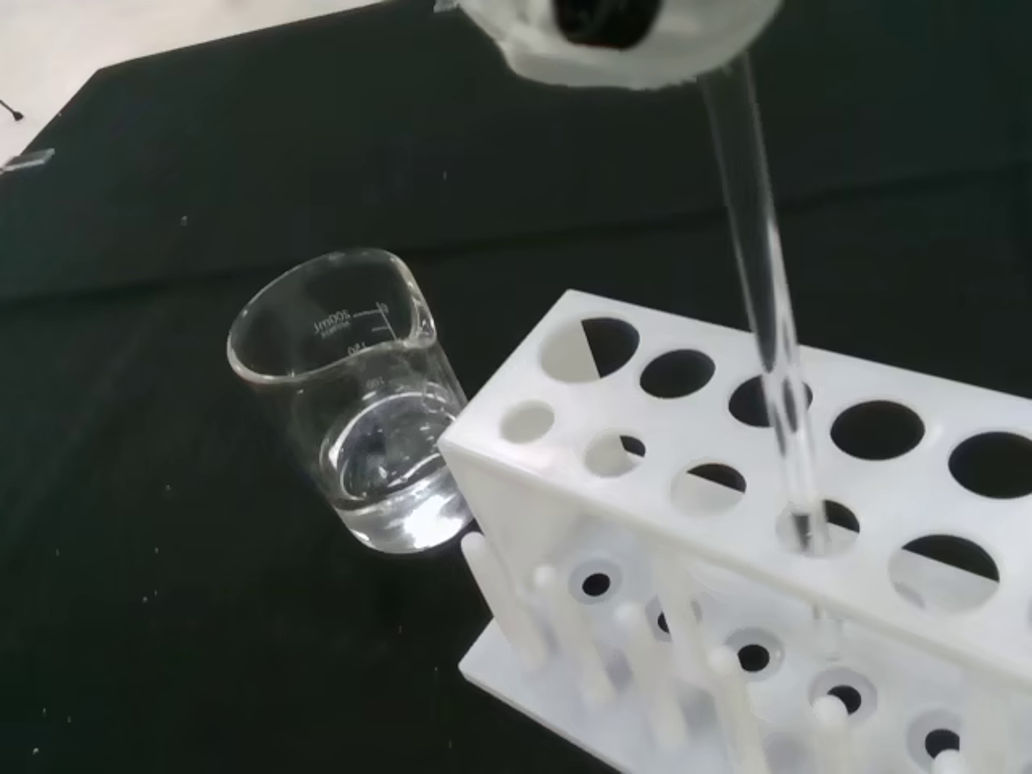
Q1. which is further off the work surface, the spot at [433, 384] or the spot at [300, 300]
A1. The spot at [300, 300].

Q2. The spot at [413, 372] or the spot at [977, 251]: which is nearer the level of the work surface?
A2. The spot at [977, 251].

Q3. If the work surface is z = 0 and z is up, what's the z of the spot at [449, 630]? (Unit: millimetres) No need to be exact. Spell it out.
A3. Zero millimetres.

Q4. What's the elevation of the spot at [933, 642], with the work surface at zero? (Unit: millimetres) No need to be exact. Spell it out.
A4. Eighty-eight millimetres.

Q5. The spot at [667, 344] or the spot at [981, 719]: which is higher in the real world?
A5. The spot at [667, 344].

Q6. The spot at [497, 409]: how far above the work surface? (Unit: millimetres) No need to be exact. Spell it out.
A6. Ninety millimetres.

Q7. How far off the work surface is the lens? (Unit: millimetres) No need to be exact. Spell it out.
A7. Two hundred eighty-four millimetres.

